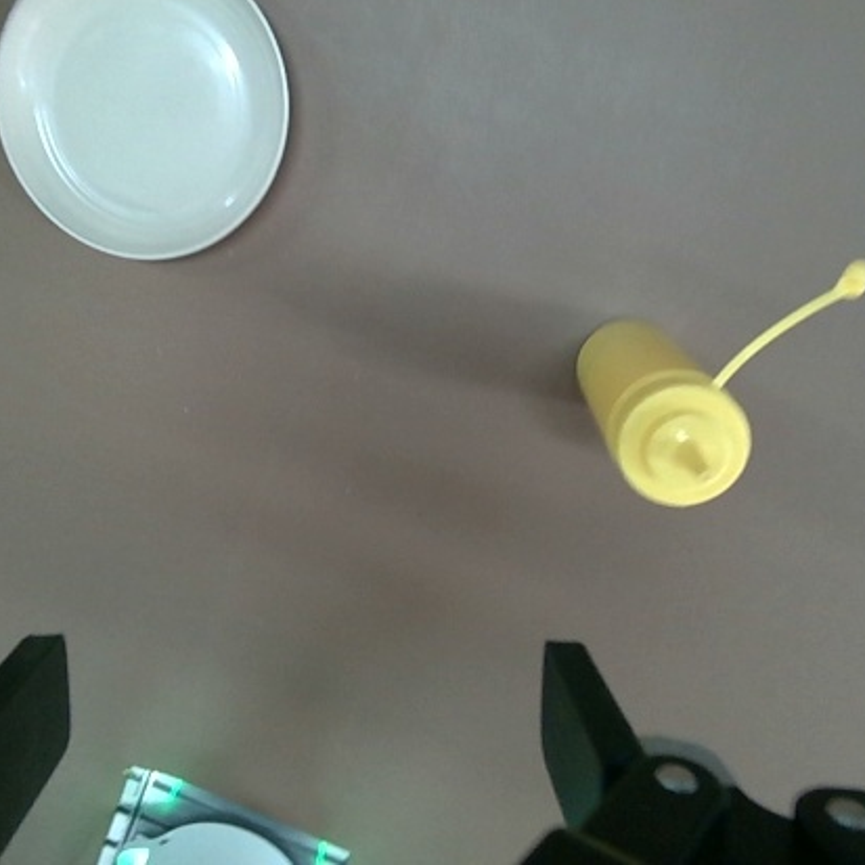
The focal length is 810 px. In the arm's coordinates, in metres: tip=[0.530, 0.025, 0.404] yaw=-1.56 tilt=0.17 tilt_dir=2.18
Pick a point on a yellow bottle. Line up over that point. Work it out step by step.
Yellow bottle: pixel (675, 430)
Going straight down, the gripper lands at: (425, 329)
Error right in the image ≈ 0.129 m
Error up in the image ≈ -0.020 m
Image right, in the arm's axes = (cos(yaw), sin(yaw)) = (cos(-1.56), sin(-1.56)) = (0.011, -1.000)
Image up, in the arm's axes = (-sin(yaw), cos(yaw)) = (1.000, 0.011)
Move = error right × image right + error up × image up = 0.129 × (0.011, -1.000) + (-0.020) × (1.000, 0.011) = (-0.019, -0.129) m
Goal = tip + move = (0.530, 0.025) + (-0.019, -0.129) = (0.511, -0.104) m
Distance to move = √((-0.019)² + (-0.129)²) = 0.130 m
Lined up before the move (within 0.02 m)? 0.130 ≥ 0.02, so no
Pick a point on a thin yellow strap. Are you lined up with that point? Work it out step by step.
Thin yellow strap: pixel (855, 279)
Going straight down, the gripper lands at: (425, 329)
Error right in the image ≈ 0.192 m
Error up in the image ≈ 0.055 m
Image right, in the arm's axes = (cos(yaw), sin(yaw)) = (cos(-1.56), sin(-1.56)) = (0.011, -1.000)
Image up, in the arm's axes = (-sin(yaw), cos(yaw)) = (1.000, 0.011)
Move = error right × image right + error up × image up = 0.192 × (0.011, -1.000) + 0.055 × (1.000, 0.011) = (0.057, -0.191) m
Goal = tip + move = (0.530, 0.025) + (0.057, -0.191) = (0.587, -0.166) m
Distance to move = √(0.057² + (-0.191)²) = 0.199 m
Lined up (within 0.02 m)? 0.199 ≥ 0.02, so no
